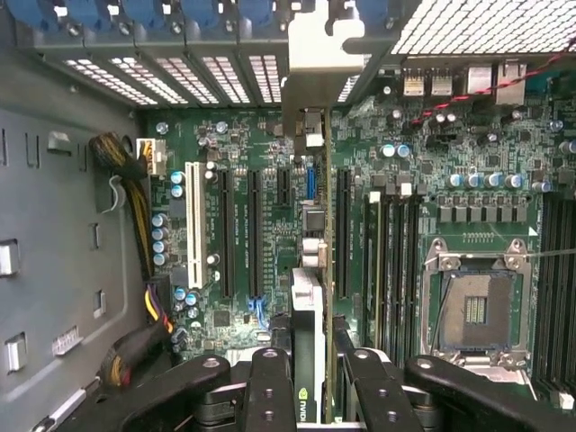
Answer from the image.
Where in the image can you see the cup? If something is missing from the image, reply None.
None

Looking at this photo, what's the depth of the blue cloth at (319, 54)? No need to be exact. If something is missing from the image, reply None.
None

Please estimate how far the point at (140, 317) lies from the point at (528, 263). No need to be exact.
11 inches.

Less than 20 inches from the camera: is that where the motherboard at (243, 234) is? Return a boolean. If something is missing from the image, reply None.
True

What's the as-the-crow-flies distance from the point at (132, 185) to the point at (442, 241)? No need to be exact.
8 inches.

